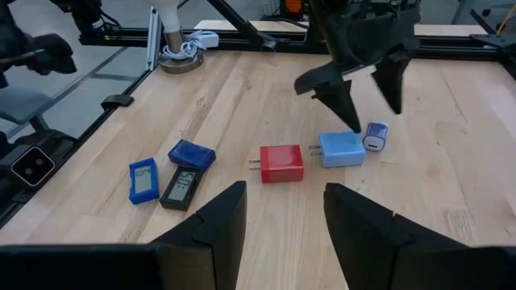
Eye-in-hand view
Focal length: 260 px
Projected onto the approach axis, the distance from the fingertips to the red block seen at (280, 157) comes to 22.3 centimetres.
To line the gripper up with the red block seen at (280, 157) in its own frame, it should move 1.6 centimetres to the right and 7.9 centimetres down.
